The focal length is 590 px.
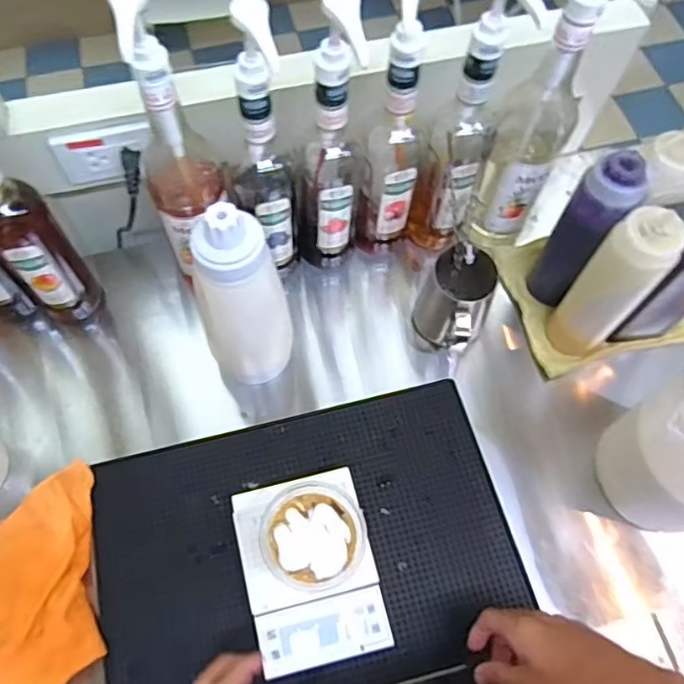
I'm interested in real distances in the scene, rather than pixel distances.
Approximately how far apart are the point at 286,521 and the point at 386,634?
0.169 metres

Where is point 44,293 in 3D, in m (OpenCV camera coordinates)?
(-0.355, -0.058, 0.691)

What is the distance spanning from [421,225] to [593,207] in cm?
23.1

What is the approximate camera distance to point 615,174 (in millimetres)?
602

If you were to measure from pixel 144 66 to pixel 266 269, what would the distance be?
201 mm

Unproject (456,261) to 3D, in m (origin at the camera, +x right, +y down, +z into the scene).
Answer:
(0.134, -0.095, 0.709)

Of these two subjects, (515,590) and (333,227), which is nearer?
(515,590)

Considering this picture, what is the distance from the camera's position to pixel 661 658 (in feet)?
4.275

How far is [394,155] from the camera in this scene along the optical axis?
0.679m

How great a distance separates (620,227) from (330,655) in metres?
0.505

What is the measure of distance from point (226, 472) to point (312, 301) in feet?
1.066

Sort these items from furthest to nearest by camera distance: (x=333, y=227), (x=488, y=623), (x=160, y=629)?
(x=333, y=227)
(x=160, y=629)
(x=488, y=623)

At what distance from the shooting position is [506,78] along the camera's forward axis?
0.648 metres

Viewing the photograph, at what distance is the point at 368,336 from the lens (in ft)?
3.516

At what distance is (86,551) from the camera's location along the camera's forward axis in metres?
0.625

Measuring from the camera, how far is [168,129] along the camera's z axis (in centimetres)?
56.7

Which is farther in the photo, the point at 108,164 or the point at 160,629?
the point at 108,164

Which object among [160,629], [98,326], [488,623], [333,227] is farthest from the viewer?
[98,326]

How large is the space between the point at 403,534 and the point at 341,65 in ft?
1.596

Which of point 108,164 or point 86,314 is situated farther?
point 86,314

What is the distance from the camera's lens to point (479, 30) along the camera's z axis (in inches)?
22.04

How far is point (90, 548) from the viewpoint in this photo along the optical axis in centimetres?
63.0

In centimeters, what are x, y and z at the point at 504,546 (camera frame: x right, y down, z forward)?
(17.7, 22.4, 65.2)
